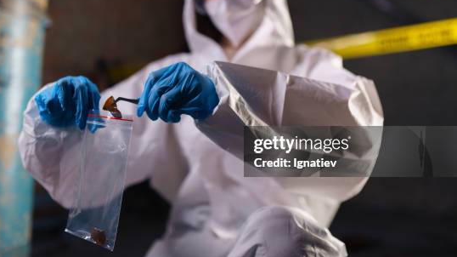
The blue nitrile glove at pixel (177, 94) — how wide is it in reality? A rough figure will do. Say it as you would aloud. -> One hundred seven millimetres.
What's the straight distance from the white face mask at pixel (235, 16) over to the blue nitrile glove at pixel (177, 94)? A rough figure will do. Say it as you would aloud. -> Three hundred forty-seven millimetres.
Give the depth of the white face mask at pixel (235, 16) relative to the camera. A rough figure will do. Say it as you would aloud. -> One thousand eighty-six millimetres.
